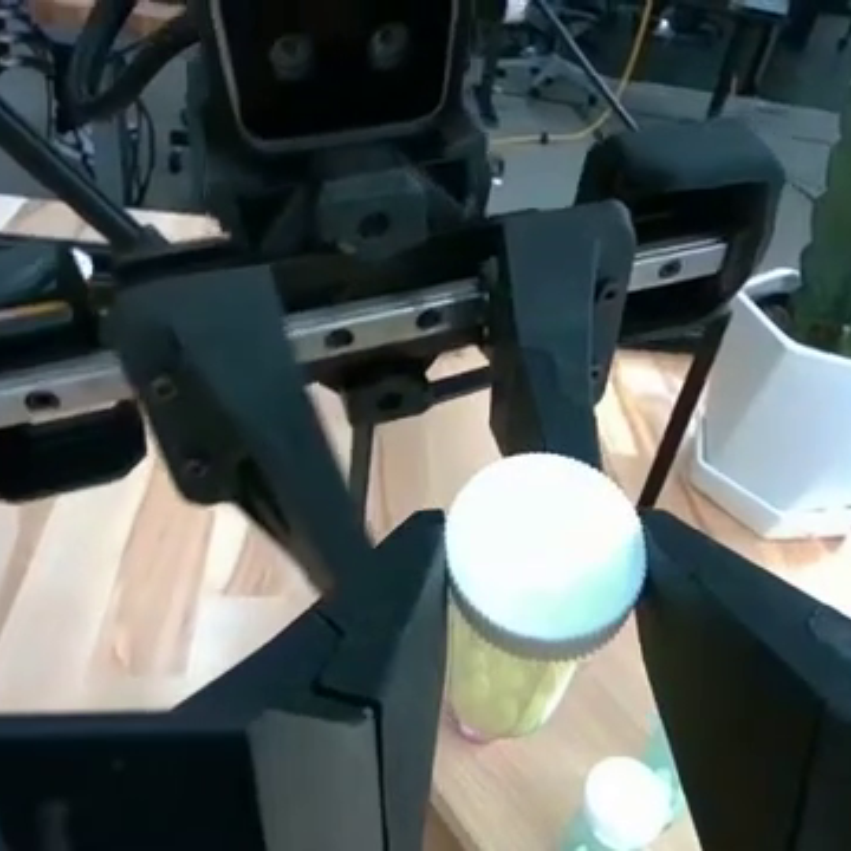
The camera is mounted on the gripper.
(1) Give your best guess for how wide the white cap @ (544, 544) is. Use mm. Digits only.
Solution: 24
